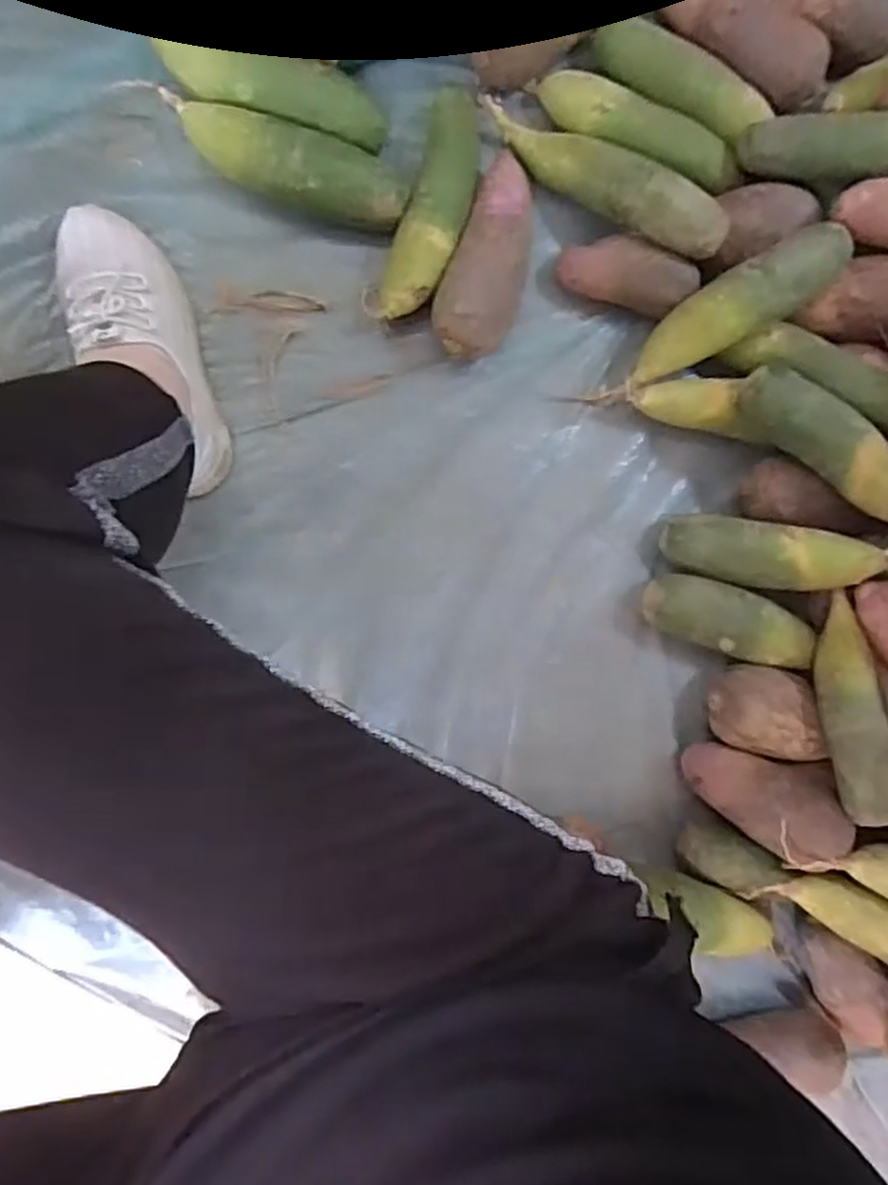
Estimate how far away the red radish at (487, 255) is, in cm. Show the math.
Edges: (524, 170), (449, 356)
Physical size ≈ 17.2 cm
Apparent size = √((524 − 449)² + (356 − 170)²) = 201 px
Focal length ≈ 720 px
Distance = focal length × physical size ÷ apparent size = 720 × 17.2 ÷ 201 = 61.6 cm
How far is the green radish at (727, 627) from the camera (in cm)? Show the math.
Edges: (642, 592), (814, 651)
Physical size ≈ 16.7 cm
Apparent size = √((814 − 642)² + (651 − 592)²) = 182 px
Distance = focal length × physical size ÷ apparent size = 720 × 16.7 ÷ 182 = 66.1 cm
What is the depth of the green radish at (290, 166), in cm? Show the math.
Edges: (175, 109), (408, 195)
Physical size ≈ 20.6 cm
Apparent size = √((408 − 175)² + (195 − 109)²) = 248 px
Distance = focal length × physical size ÷ apparent size = 720 × 20.6 ÷ 248 = 59.8 cm
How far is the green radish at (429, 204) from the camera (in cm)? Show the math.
Edges: (469, 90), (399, 319)
Physical size ≈ 20.7 cm
Apparent size = √((469 − 399)² + (319 − 90)²) = 239 px
Distance = focal length × physical size ÷ apparent size = 720 × 20.7 ÷ 239 = 62.4 cm
